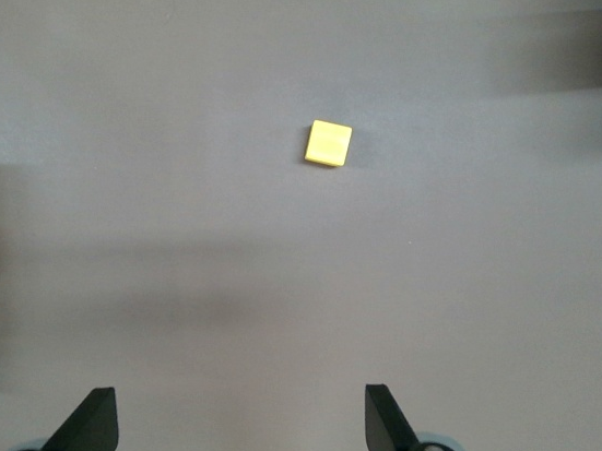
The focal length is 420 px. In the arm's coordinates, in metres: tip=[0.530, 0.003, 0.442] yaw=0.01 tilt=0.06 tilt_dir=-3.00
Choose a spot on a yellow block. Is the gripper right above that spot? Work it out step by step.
Yellow block: pixel (328, 144)
Spot straight below the gripper: (277, 243)
Gap right in the picture ≈ 0.068 m
Gap up in the picture ≈ 0.132 m
Picture right, in the arm's axes = (cos(yaw), sin(yaw)) = (cos(0.01), sin(0.01)) = (1.000, 0.010)
Picture up, in the arm's axes = (-sin(yaw), cos(yaw)) = (-0.010, 1.000)
Move = gap right × picture right + gap up × picture up = 0.068 × (1.000, 0.010) + 0.132 × (-0.010, 1.000) = (0.067, 0.133) m
Target = tip + move = (0.530, 0.003) + (0.067, 0.133) = (0.597, 0.136) m
Length of the move = √(0.067² + 0.133²) = 0.149 m
Lined up (within 0.02 m)? 0.149 ≥ 0.02, so no
